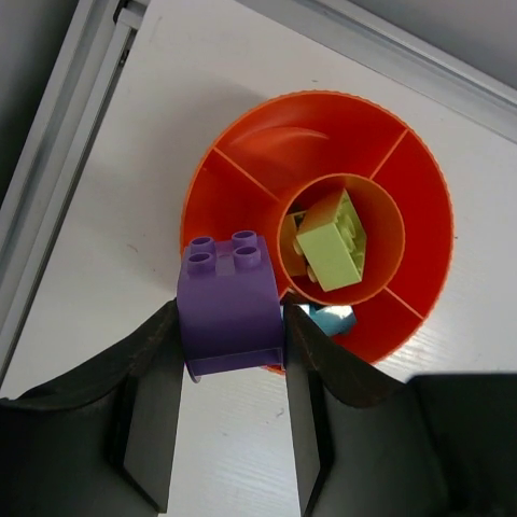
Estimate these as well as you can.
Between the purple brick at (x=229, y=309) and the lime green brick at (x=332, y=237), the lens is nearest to the purple brick.
